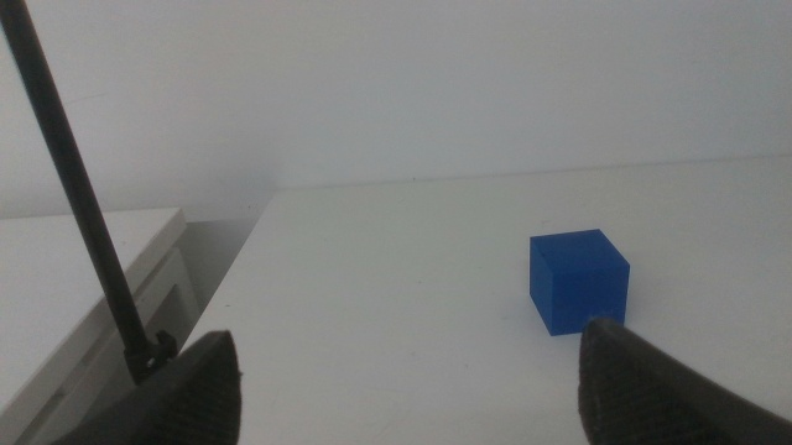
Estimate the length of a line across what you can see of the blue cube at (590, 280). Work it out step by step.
Real span: about 6.8 cm
Opposite edges: (530, 287), (627, 276)
Span in pixels = sqrt((627 - 530)^2 + (287 - 276)^2) = 98 px
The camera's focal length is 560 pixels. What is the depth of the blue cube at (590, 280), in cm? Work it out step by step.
Depth = focal length * real span / span in pixels = 560 * 6.8 / 98 = 38.9 cm
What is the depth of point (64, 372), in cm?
42.4
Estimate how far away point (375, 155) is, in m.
0.638
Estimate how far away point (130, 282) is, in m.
0.531
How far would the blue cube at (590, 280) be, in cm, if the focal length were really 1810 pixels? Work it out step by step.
Depth = focal length * real span / span in pixels = 1810 * 6.8 / 98 = 125.6 cm
